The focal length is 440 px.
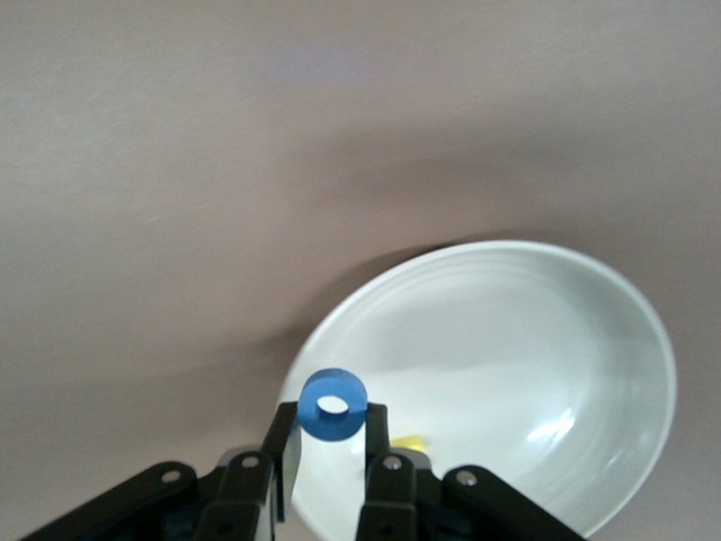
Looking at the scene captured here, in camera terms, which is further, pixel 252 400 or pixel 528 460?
pixel 528 460

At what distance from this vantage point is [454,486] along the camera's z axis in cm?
10.6

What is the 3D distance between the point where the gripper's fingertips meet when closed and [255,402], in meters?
0.079

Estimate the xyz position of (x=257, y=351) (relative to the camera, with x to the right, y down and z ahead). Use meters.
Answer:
(-0.053, 0.039, 0.218)

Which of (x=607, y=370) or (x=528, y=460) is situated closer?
(x=607, y=370)

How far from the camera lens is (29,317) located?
20.4 centimetres

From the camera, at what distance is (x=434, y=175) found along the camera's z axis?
197mm

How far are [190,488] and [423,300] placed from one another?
129 mm

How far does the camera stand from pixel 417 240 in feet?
0.676

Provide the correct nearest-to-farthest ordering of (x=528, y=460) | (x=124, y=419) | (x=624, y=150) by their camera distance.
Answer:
(x=624, y=150), (x=124, y=419), (x=528, y=460)

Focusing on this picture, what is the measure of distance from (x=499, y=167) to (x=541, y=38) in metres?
0.055

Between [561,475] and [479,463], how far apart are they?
4.9 centimetres

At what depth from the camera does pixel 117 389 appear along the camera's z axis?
21.9cm

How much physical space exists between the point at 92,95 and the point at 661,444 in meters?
0.316

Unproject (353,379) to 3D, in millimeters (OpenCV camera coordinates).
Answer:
(-4, 37, 151)

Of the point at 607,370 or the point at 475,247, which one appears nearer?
the point at 475,247

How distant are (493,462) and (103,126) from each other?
25.9 centimetres

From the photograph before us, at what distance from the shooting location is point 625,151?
201mm

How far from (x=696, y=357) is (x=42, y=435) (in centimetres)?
35.5

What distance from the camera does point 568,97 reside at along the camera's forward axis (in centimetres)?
19.2

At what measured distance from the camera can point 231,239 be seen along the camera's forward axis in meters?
0.200

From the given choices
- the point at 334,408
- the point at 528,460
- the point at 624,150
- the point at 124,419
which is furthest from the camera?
the point at 528,460

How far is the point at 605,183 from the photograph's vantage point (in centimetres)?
20.5

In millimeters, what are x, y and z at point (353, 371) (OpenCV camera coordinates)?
(-5, 50, 218)

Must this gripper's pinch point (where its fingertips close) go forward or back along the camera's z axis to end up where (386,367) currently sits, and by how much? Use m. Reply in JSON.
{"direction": "forward", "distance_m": 0.057}

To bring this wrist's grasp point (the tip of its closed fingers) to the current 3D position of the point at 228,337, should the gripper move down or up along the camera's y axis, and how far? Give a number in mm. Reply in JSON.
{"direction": "up", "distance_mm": 28}

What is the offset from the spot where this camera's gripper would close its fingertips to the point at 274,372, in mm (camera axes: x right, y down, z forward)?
(-35, -9, 59)
